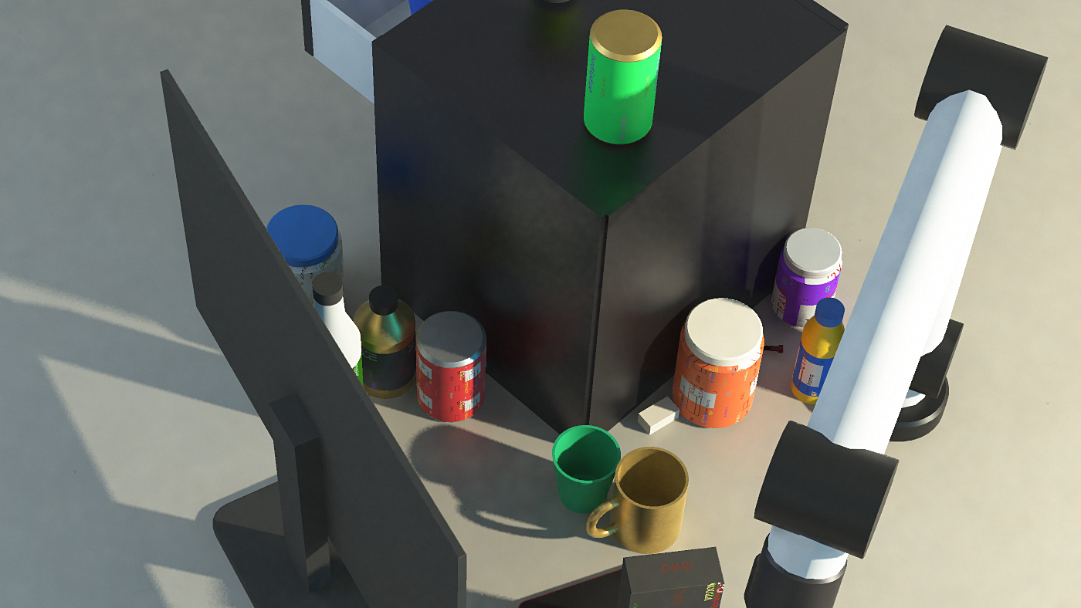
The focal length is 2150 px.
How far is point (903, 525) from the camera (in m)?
2.264
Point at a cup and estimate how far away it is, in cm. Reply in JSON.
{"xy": [584, 467], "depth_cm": 227.6}
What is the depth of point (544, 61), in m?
2.107
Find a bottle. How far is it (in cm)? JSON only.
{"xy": [387, 343], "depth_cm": 225.9}
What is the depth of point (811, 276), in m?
2.339
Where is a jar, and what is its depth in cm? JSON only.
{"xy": [805, 274], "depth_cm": 233.8}
